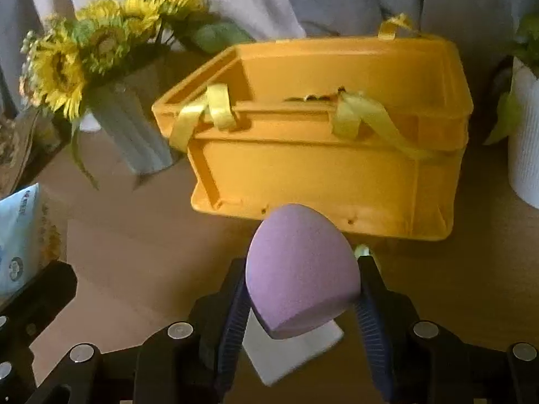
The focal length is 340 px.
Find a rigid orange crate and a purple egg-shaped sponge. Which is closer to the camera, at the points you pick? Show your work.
Rigid orange crate: at (282, 156), depth ≈ 30.8 cm
Purple egg-shaped sponge: at (303, 275), depth ≈ 9.2 cm
Compare the depths: 9.2 < 30.8
Answer: purple egg-shaped sponge
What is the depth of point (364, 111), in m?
0.228
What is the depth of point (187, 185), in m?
0.445
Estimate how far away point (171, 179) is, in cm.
46.2
